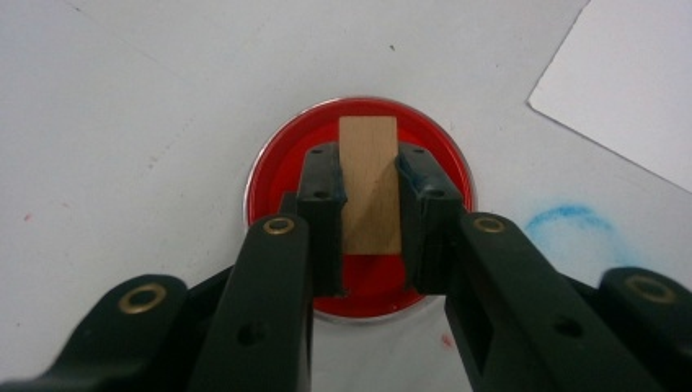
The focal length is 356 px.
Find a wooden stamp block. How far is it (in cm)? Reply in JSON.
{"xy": [371, 184], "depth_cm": 10.1}
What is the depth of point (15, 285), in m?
0.135
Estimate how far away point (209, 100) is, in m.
0.148
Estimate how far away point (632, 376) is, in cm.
4.5
